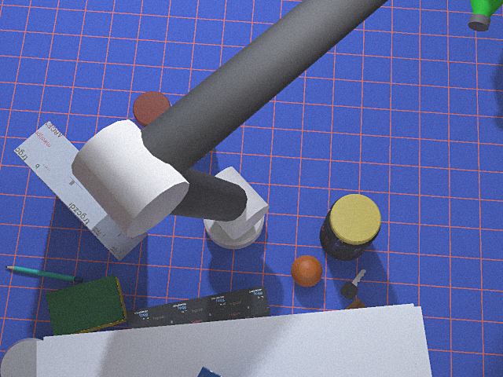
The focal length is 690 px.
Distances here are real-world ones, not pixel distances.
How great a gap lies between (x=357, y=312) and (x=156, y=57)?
638mm

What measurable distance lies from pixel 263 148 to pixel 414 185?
0.822 ft

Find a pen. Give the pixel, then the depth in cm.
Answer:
[45, 273], 105.8 cm

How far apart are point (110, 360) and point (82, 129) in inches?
20.90

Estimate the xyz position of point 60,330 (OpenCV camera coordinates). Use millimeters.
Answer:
(-277, 206, 1004)

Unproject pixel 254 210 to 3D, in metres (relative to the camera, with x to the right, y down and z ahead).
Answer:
(0.004, 0.030, 0.955)

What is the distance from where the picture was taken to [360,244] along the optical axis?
97.2 cm

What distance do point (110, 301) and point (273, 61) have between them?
52.0 centimetres

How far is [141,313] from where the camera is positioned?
96.4cm

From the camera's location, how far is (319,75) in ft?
3.82

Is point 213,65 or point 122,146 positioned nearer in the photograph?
point 122,146

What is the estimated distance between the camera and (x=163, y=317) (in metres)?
0.96

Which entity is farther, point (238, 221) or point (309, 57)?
point (238, 221)

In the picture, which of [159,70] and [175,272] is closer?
[175,272]

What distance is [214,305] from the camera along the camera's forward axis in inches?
38.11

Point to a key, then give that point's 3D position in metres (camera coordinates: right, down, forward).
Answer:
(351, 287), at (0.154, 0.151, 1.062)

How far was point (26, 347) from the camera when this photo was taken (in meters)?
1.00

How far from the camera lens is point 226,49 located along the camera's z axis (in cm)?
117.8

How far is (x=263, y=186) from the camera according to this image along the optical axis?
1.11 metres
